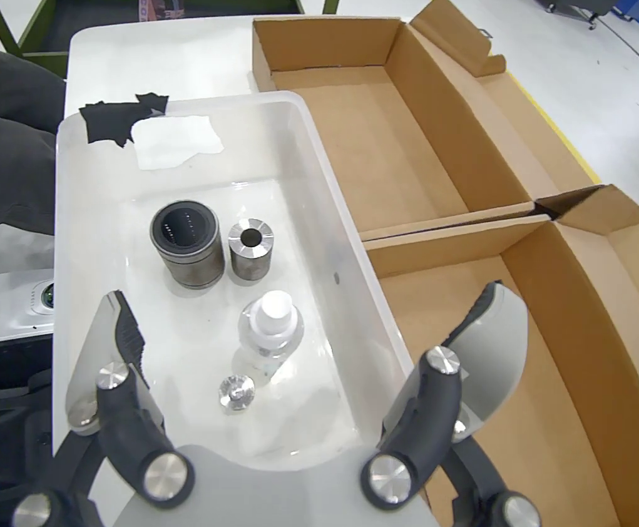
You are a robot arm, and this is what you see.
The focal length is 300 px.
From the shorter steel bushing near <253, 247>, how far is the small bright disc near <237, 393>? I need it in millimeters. 121mm.
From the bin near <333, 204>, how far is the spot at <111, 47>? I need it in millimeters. 436mm.
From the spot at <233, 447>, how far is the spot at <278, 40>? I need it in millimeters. 462mm.
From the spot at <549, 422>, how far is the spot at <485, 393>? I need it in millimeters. 277mm.
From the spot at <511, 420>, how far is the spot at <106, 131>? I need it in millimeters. 432mm.
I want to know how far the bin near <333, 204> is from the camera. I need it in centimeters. 22.5cm.
